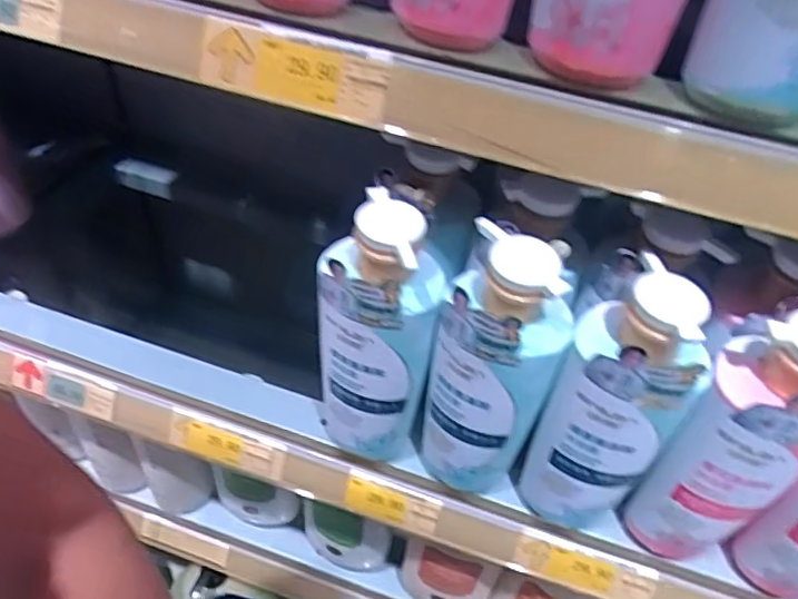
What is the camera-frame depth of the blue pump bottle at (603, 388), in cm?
43.2
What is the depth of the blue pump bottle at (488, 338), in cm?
44.6
